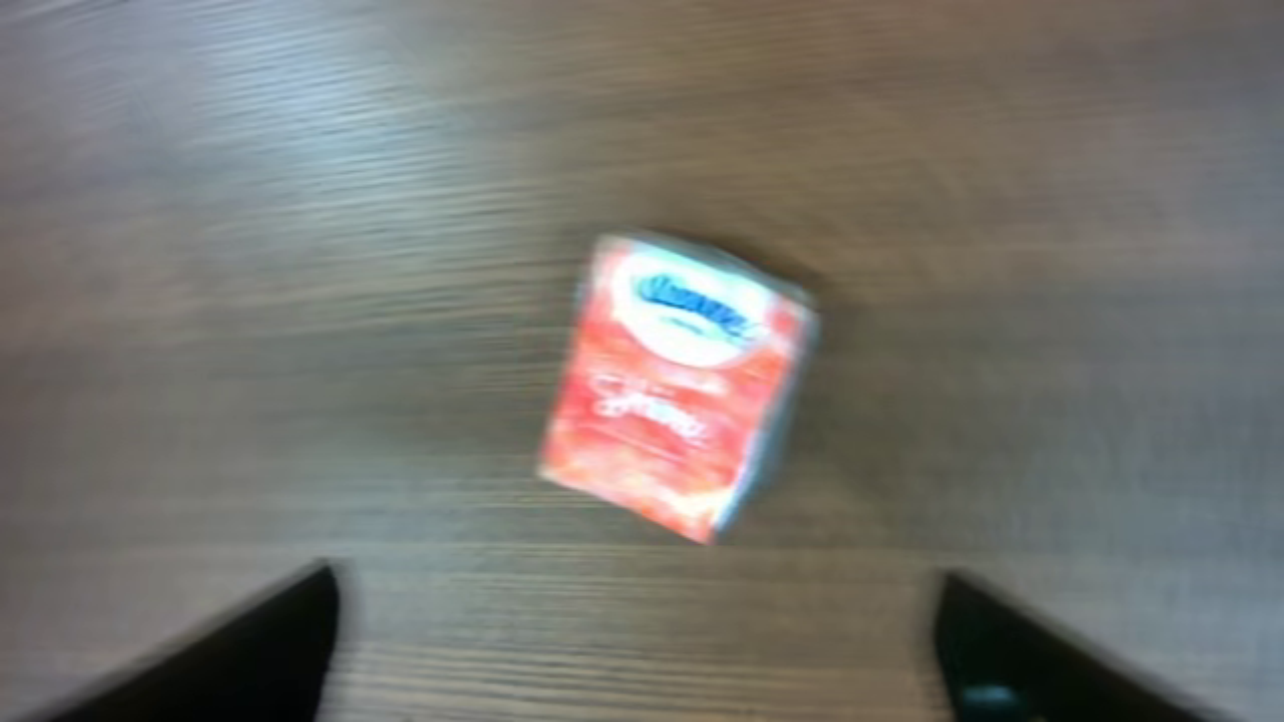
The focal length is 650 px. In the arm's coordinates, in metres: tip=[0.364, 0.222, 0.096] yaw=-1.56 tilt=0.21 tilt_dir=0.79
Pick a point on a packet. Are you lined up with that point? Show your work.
Packet: at (693, 339)
Spot straight below the gripper: (684, 404)
Offset right in the picture ≈ 0.002 m
Offset up in the picture ≈ 0.017 m
Picture right, in the arm's axes = (cos(yaw), sin(yaw)) = (cos(-1.56), sin(-1.56)) = (0.011, -1.000)
Picture up, in the arm's axes = (-sin(yaw), cos(yaw)) = (1.000, 0.011)
Move = offset right · picture right + offset up · picture up = 0.002 · (0.011, -1.000) + 0.017 · (1.000, 0.011) = (0.017, -0.002) m
Goal = tip + move = (0.364, 0.222) + (0.017, -0.002) = (0.381, 0.220) m
Length of the move = √(0.017² + (-0.002)²) = 0.017 m
Lined up (within 0.02 m)? 0.017 < 0.02, so yes
